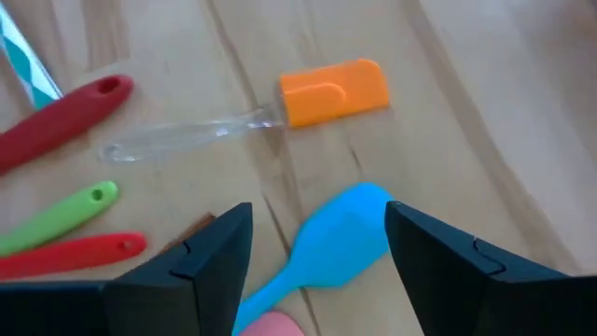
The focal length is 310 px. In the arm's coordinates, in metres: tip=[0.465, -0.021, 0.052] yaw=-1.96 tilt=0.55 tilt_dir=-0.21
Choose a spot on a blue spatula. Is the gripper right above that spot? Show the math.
Blue spatula: at (331, 245)
Where the gripper would land: (328, 219)
Error right in the image ≈ 0.001 m
Error up in the image ≈ -0.014 m
Image right, in the arm's axes = (cos(yaw), sin(yaw)) = (cos(-1.96), sin(-1.96)) = (-0.379, -0.925)
Image up, in the arm's axes = (-sin(yaw), cos(yaw)) = (0.925, -0.379)
Move = error right × image right + error up × image up = 0.001 × (-0.379, -0.925) + (-0.014) × (0.925, -0.379) = (-0.013, 0.004) m
New position = tip + move = (0.465, -0.021) + (-0.013, 0.004) = (0.452, -0.017) m
Distance to move = √((-0.013)² + 0.004²) = 0.014 m
Lined up (within 0.02 m)? 0.014 < 0.02, so yes
